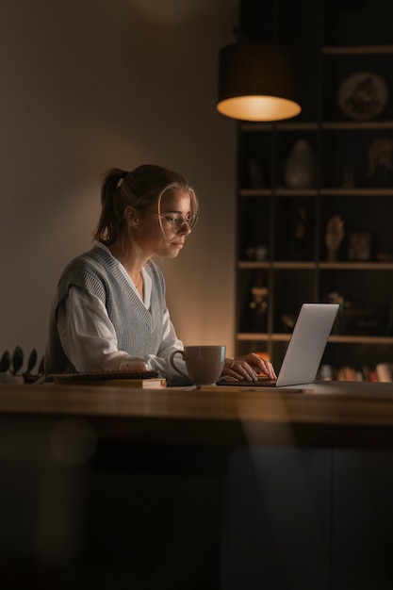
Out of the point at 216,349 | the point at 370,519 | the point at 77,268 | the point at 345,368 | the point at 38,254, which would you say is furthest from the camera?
the point at 345,368

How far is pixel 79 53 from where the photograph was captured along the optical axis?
4.18 metres

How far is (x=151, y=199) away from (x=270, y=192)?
2862 mm

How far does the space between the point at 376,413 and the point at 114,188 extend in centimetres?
194

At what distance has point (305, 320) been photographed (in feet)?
6.26

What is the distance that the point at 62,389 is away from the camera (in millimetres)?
1140

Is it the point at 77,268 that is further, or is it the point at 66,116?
the point at 66,116

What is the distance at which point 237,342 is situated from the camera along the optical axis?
540cm

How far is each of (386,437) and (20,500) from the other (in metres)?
0.38

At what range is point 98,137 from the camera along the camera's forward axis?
14.4ft

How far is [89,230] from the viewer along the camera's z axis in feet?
14.2

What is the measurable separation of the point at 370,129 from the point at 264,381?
368cm

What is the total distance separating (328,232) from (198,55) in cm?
142

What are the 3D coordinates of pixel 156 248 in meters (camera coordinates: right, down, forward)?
(-0.12, -0.14, 2.56)

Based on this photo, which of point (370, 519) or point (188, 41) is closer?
point (370, 519)

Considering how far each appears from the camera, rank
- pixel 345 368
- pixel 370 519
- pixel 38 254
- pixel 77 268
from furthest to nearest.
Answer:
1. pixel 345 368
2. pixel 38 254
3. pixel 77 268
4. pixel 370 519

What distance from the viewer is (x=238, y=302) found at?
213 inches

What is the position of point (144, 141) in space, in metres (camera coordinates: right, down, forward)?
(-0.30, -0.88, 4.83)

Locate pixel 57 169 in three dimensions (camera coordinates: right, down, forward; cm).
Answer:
(-67, -60, 402)

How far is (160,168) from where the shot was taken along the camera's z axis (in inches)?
102

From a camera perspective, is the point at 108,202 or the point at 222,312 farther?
the point at 222,312

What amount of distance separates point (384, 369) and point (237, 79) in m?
2.04

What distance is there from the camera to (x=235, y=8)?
18.5 ft
